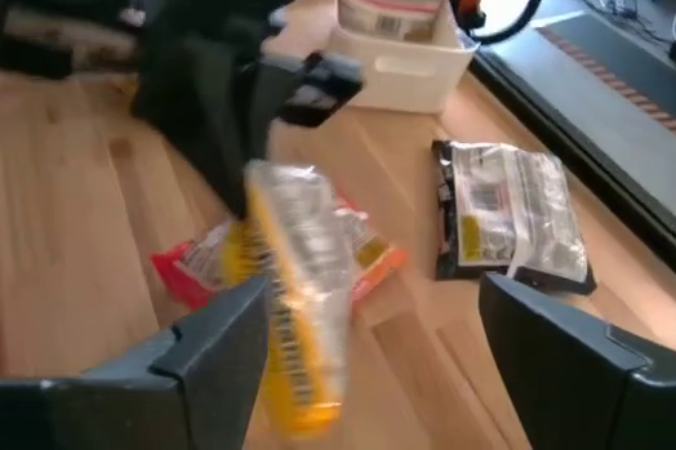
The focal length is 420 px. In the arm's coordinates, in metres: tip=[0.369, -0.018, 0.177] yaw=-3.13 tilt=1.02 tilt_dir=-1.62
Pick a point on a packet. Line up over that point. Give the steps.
Packet: pixel (296, 276)
Where the gripper would land: (327, 435)
Gap right in the image ≈ -0.024 m
Gap up in the image ≈ 0.033 m
Image right, in the arm's axes = (cos(yaw), sin(yaw)) = (cos(-3.13), sin(-3.13)) = (-1.000, -0.012)
Image up, in the arm's axes = (-sin(yaw), cos(yaw)) = (0.012, -1.000)
Move = gap right × image right + gap up × image up = -0.024 × (-1.000, -0.012) + 0.033 × (0.012, -1.000) = (0.024, -0.033) m
Target = tip + move = (0.369, -0.018) + (0.024, -0.033) = (0.393, -0.051) m
Length of the move = √(0.024² + (-0.033)²) = 0.041 m
Lined up before the move (within 0.02 m)? 0.041 ≥ 0.02, so no
